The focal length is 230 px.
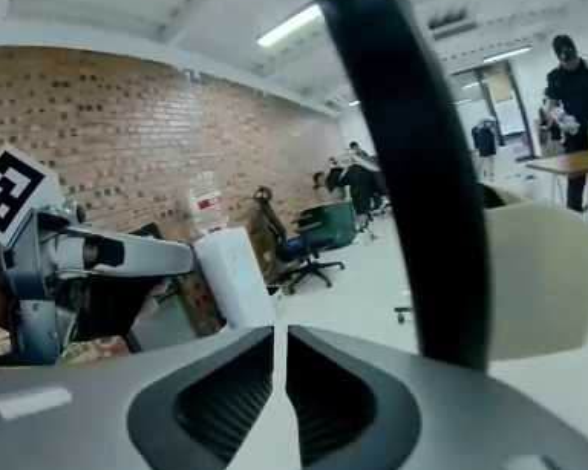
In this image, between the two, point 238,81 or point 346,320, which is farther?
point 238,81

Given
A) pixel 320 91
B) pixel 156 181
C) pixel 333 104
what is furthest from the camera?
pixel 333 104

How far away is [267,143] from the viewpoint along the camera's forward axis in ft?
8.265

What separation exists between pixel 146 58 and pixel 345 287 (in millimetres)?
2449

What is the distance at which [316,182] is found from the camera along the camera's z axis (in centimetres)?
341.9

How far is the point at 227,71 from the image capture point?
2070mm

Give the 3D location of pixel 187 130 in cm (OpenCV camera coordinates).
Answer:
(-83.9, -81.3, 160.1)

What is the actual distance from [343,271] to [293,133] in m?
2.080

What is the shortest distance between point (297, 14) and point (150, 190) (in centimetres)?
177.2

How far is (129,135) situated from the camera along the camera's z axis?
1193 mm

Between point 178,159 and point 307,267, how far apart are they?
4.785 ft

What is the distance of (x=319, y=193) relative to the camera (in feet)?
11.513

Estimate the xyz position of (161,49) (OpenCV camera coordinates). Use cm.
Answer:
(-110.0, -152.5, 139.7)

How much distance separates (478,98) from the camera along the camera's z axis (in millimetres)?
3653

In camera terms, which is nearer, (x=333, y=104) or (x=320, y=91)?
(x=320, y=91)

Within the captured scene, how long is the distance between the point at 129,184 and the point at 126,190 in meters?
0.047

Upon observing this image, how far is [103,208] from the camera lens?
1042mm

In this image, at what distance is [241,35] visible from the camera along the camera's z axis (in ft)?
6.121

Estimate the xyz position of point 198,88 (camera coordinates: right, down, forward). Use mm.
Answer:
(-854, -1304, 1723)

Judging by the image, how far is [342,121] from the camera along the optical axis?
4463mm

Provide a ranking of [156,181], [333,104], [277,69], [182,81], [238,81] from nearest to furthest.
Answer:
[156,181]
[182,81]
[238,81]
[277,69]
[333,104]

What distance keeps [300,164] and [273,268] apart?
1.623 meters

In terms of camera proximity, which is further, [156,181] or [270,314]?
[270,314]
